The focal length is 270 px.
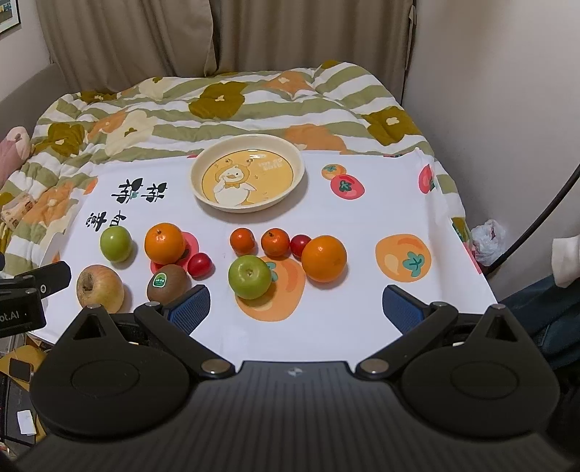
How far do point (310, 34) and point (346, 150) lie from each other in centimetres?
83.6

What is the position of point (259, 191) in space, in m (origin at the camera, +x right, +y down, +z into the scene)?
(-0.055, -0.052, 0.438)

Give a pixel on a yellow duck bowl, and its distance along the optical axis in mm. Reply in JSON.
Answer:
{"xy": [248, 177], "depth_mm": 461}

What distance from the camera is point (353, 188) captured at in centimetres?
45.3

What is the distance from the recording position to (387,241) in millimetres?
382

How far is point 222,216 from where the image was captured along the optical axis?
41.1 cm

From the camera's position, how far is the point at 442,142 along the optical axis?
1.034m

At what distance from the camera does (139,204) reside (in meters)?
0.431

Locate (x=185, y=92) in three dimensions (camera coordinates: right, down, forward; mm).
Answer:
(-502, -608, 1087)

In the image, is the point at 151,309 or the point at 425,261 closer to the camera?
the point at 151,309

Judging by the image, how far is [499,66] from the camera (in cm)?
56.2

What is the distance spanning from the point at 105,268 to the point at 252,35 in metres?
1.322

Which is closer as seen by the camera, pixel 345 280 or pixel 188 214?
pixel 345 280

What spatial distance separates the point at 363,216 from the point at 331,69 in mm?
970

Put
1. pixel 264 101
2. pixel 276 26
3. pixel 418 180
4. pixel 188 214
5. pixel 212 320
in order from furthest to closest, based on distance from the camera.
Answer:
pixel 276 26 → pixel 264 101 → pixel 418 180 → pixel 188 214 → pixel 212 320

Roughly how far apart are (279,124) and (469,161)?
28.52 inches

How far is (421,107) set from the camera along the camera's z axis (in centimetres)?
116.8

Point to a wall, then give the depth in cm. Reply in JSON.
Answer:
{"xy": [507, 109], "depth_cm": 58.7}

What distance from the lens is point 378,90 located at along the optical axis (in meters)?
0.996

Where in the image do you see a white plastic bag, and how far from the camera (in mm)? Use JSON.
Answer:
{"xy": [489, 240], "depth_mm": 688}
